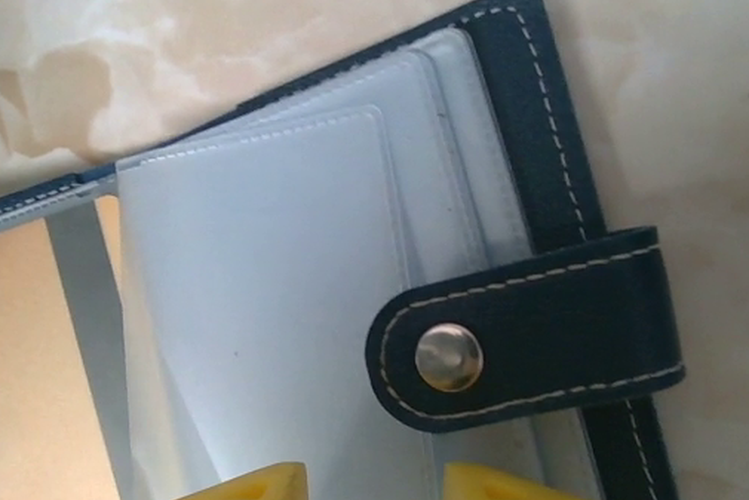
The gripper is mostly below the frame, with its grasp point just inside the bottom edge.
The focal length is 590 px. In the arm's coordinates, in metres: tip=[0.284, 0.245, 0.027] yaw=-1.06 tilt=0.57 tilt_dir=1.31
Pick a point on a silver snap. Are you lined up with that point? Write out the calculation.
Silver snap: pixel (448, 358)
Spot straight below the gripper: (399, 468)
Offset right in the picture ≈ 0.013 m
Offset up in the picture ≈ 0.024 m
Picture right, in the arm's axes = (cos(yaw), sin(yaw)) = (cos(-1.06), sin(-1.06)) = (0.489, -0.872)
Picture up, in the arm's axes = (-sin(yaw), cos(yaw)) = (0.872, 0.489)
Move = offset right * picture right + offset up * picture up = 0.013 * (0.489, -0.872) + 0.024 * (0.872, 0.489) = (0.027, 0.000) m
New position = tip + move = (0.284, 0.245) + (0.027, 0.000) = (0.311, 0.245) m
Length of the move = sqrt(0.027^2 + 0.000^2) = 0.027 m
Lined up (within 0.02 m)? 0.027 >= 0.02, so no
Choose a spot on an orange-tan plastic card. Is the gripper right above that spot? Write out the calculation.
Orange-tan plastic card: pixel (2, 398)
Spot straight below the gripper: (399, 468)
Offset right in the picture ≈ -0.091 m
Offset up in the picture ≈ 0.005 m
Picture right, in the arm's axes = (cos(yaw), sin(yaw)) = (cos(-1.06), sin(-1.06)) = (0.489, -0.872)
Picture up, in the arm's axes = (-sin(yaw), cos(yaw)) = (0.872, 0.489)
Move = offset right * picture right + offset up * picture up = -0.091 * (0.489, -0.872) + 0.005 * (0.872, 0.489) = (-0.040, 0.082) m
New position = tip + move = (0.284, 0.245) + (-0.040, 0.082) = (0.244, 0.327) m
Length of the move = sqrt((-0.040)^2 + 0.082^2) = 0.091 m
Lined up (within 0.02 m)? 0.091 >= 0.02, so no
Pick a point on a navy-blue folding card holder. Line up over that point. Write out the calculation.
Navy-blue folding card holder: pixel (343, 279)
Spot straight below the gripper: (399, 468)
Offset right in the picture ≈ -0.010 m
Offset up in the picture ≈ 0.033 m
Picture right, in the arm's axes = (cos(yaw), sin(yaw)) = (cos(-1.06), sin(-1.06)) = (0.489, -0.872)
Picture up, in the arm's axes = (-sin(yaw), cos(yaw)) = (0.872, 0.489)
Move = offset right * picture right + offset up * picture up = -0.010 * (0.489, -0.872) + 0.033 * (0.872, 0.489) = (0.024, 0.025) m
New position = tip + move = (0.284, 0.245) + (0.024, 0.025) = (0.308, 0.270) m
Length of the move = sqrt(0.024^2 + 0.025^2) = 0.035 m
Lined up to begin with (within 0.02 m)? 0.035 >= 0.02, so no
